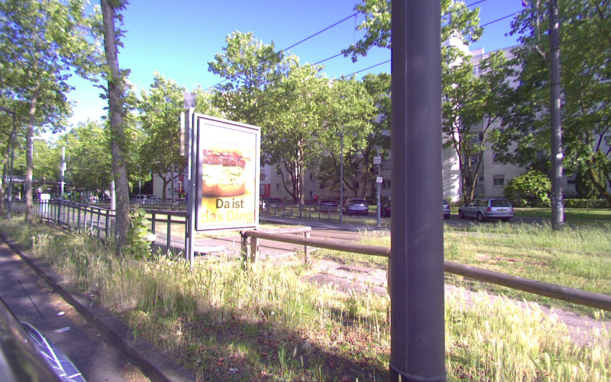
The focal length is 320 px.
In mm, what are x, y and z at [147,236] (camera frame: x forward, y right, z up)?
(5485, -2646, -776)

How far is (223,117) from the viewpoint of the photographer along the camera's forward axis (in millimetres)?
5697

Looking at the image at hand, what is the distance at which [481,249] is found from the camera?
7911 millimetres

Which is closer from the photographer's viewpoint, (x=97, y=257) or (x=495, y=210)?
(x=97, y=257)

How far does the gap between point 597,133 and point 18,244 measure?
26851 millimetres

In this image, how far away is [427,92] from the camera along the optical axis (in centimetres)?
192

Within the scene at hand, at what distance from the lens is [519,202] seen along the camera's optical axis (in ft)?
107

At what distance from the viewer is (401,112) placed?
2.01 meters

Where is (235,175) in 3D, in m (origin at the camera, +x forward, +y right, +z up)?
(5.88, -1.20, 0.27)

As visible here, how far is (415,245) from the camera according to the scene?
8.63 metres

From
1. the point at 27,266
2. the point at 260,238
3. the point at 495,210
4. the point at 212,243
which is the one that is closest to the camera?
the point at 27,266

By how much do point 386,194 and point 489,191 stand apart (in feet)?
42.8

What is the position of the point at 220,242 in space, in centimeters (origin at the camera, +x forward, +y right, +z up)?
(966, -244, -156)

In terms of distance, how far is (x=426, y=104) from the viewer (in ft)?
6.41

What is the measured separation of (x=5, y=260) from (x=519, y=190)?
127 ft

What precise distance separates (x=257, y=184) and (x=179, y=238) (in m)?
5.80

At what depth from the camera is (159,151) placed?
34.4 m

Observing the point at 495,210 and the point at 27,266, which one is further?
the point at 495,210

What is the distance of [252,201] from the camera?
6156 millimetres

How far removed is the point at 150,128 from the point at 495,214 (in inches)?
1162

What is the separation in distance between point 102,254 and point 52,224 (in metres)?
7.53

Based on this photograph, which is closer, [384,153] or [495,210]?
[495,210]

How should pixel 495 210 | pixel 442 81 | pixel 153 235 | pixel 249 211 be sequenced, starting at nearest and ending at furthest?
pixel 442 81
pixel 153 235
pixel 249 211
pixel 495 210
